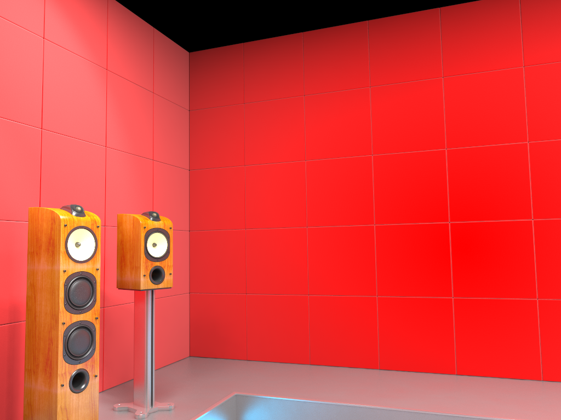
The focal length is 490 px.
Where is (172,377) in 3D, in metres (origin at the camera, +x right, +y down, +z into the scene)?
(-0.72, 1.12, 3.23)

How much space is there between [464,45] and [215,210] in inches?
85.9

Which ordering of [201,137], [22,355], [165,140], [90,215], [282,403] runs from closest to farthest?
[90,215] < [22,355] < [282,403] < [165,140] < [201,137]

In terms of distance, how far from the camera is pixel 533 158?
310 cm

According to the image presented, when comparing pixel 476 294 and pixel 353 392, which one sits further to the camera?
pixel 476 294

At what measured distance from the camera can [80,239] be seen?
2.13 m

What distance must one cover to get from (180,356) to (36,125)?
204 centimetres

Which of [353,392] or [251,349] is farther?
[251,349]

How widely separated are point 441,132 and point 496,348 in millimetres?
1454

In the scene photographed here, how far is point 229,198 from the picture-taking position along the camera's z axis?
151 inches

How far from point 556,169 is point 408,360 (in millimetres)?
1560

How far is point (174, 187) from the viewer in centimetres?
377

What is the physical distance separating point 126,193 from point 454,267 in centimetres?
223

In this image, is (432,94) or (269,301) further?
(269,301)

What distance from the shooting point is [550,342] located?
118 inches

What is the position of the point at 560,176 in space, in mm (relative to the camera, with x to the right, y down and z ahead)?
(1752, -208, 3044)

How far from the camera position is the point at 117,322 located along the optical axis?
10.1ft

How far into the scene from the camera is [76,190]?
2.81 m

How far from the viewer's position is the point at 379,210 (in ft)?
11.2

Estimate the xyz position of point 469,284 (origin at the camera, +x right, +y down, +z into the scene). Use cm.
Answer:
(124, 49, 318)

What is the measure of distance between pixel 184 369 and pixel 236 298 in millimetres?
645

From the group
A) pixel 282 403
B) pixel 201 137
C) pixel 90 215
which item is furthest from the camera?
pixel 201 137

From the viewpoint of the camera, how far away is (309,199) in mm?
3610
